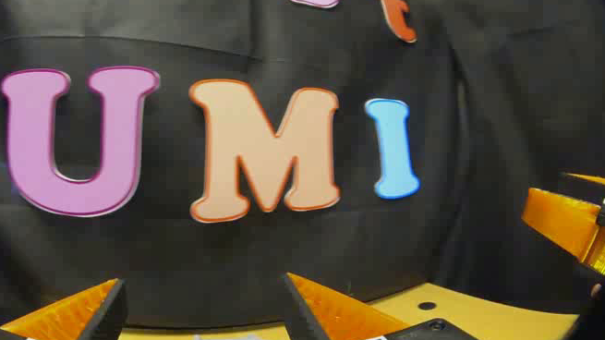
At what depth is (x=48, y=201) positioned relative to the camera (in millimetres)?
387

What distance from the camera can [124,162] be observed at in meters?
0.44

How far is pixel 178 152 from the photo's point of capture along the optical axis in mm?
497

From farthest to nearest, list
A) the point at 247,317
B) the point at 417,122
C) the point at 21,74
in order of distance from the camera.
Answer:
the point at 417,122 > the point at 247,317 > the point at 21,74

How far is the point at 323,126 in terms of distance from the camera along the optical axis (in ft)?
2.12

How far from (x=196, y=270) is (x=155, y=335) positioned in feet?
0.72

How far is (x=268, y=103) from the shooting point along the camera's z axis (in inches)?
23.41

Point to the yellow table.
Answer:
[490,325]

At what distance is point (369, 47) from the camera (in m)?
0.74

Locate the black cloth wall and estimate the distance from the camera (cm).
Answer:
(185, 256), 51.6 cm

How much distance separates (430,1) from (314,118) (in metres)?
0.82

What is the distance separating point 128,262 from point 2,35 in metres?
0.64

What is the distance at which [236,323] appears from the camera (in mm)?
586

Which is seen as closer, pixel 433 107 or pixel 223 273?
pixel 223 273

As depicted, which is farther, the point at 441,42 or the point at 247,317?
the point at 441,42

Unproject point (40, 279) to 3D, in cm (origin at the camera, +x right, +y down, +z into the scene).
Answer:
(-49.6, 27.8, 38.4)

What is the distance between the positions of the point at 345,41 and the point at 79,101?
0.65m

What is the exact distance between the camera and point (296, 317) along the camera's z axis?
4.80 inches

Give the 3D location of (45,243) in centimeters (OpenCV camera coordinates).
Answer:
(-46.8, 17.9, 39.0)
